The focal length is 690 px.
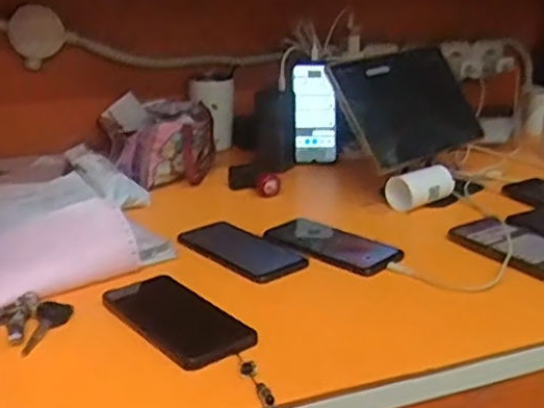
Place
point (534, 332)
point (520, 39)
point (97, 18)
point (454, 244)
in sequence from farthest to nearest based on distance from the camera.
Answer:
point (520, 39) > point (97, 18) > point (454, 244) > point (534, 332)

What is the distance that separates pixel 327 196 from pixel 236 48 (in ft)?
1.189

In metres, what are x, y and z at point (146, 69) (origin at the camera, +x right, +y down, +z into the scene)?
(-0.211, -0.226, 1.159)

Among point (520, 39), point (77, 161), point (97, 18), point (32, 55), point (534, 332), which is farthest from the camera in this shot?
point (520, 39)

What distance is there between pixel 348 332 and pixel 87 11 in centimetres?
80.2

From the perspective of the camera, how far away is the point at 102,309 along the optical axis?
68.1cm

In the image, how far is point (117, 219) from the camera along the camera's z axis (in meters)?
0.762

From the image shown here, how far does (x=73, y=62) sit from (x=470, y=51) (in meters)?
0.791

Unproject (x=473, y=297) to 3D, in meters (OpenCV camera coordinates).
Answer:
(0.206, 0.095, 0.705)

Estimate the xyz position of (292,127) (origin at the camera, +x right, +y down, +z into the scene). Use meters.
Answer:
(0.035, -0.131, 1.176)

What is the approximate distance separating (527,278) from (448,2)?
81.7 cm

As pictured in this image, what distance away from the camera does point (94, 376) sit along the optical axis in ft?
1.963

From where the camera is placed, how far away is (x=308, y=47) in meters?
1.226

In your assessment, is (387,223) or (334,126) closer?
(387,223)

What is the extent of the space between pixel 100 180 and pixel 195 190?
138 millimetres

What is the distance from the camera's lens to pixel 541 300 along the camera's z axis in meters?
0.691

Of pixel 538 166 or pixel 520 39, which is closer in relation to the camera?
pixel 538 166

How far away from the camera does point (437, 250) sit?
0.852m

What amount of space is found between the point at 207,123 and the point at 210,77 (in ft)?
0.440

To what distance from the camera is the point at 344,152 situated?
3.850ft

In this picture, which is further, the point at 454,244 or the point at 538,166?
the point at 538,166

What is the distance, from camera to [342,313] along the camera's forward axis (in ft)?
2.404

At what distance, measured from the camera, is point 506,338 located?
685 mm
